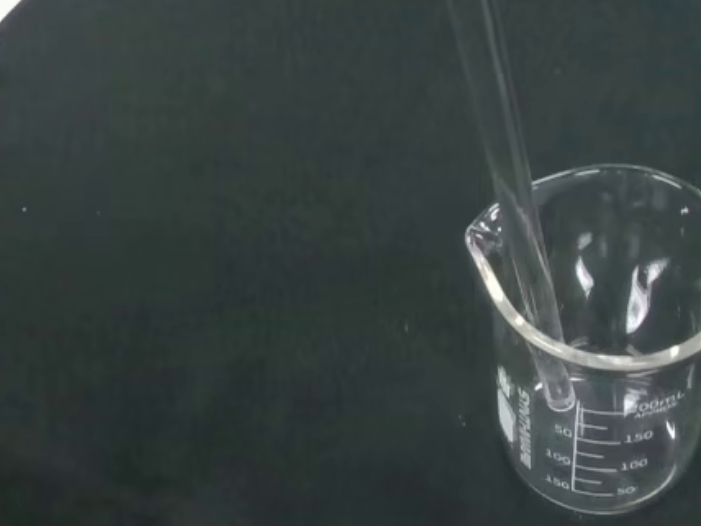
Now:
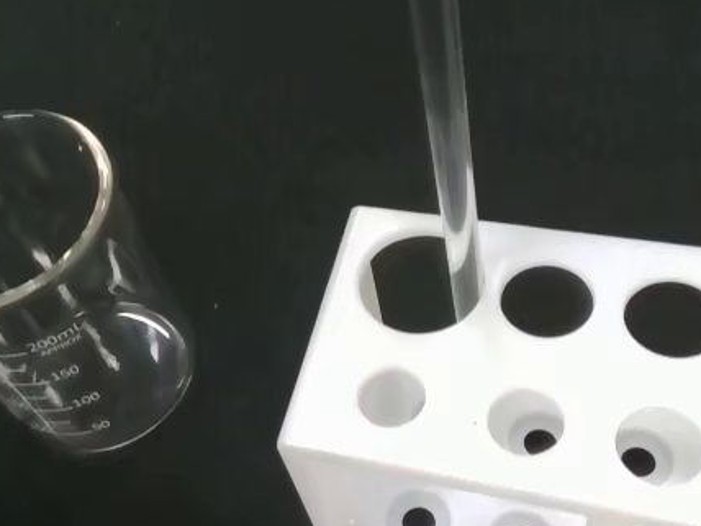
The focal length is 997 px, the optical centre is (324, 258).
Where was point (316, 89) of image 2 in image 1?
out of view
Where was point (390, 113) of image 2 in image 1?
out of view
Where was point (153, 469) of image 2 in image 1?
out of view
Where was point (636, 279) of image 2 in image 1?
out of view
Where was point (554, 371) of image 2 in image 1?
out of view
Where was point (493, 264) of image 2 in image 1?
out of view
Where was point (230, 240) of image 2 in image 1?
out of view
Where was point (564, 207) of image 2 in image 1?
out of view
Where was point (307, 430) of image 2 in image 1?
out of view
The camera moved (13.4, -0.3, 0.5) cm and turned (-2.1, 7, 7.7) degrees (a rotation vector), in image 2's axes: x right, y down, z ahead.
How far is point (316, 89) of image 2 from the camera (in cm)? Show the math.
Same point in image 1: out of view, so can't triangulate
Depth by eye ≈ 42.1 cm
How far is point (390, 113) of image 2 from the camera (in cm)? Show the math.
Same point in image 1: out of view, so can't triangulate
Depth by eye ≈ 40.6 cm
